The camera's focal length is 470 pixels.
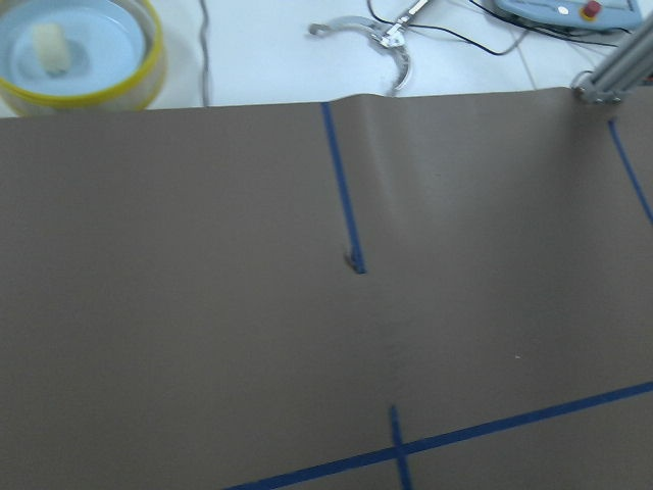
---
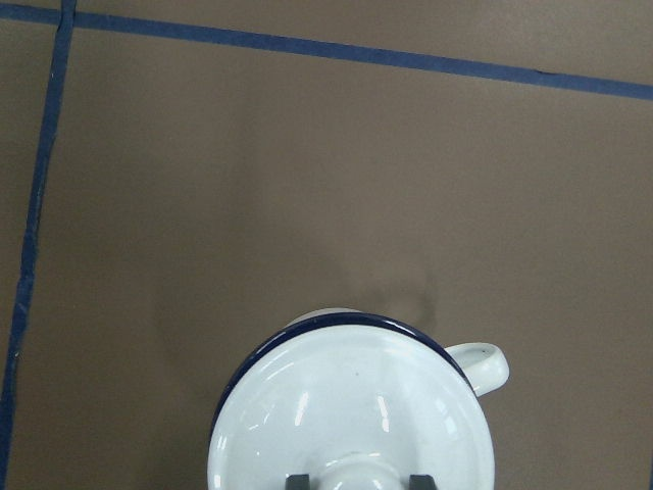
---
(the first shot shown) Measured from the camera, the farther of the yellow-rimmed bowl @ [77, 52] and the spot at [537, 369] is the yellow-rimmed bowl @ [77, 52].
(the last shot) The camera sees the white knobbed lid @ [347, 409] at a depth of 16.5 cm.
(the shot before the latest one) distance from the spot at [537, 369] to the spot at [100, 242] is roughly 46.3 cm
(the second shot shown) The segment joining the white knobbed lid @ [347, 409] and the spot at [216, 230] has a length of 16.4 cm.
